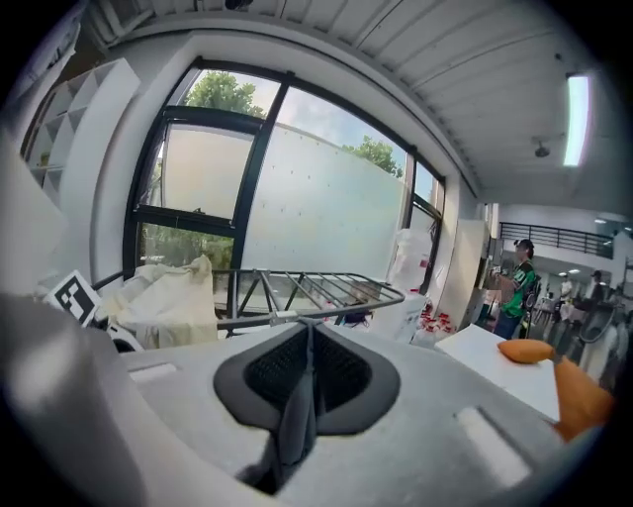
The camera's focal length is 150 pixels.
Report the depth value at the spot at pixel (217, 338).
Its depth is about 10.9 in.
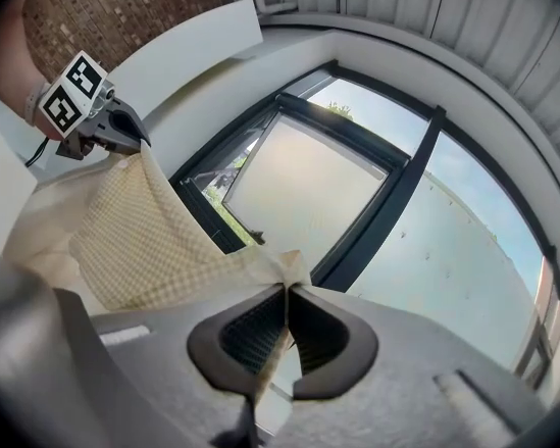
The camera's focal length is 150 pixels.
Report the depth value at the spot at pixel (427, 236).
Its depth is about 20.5 in.
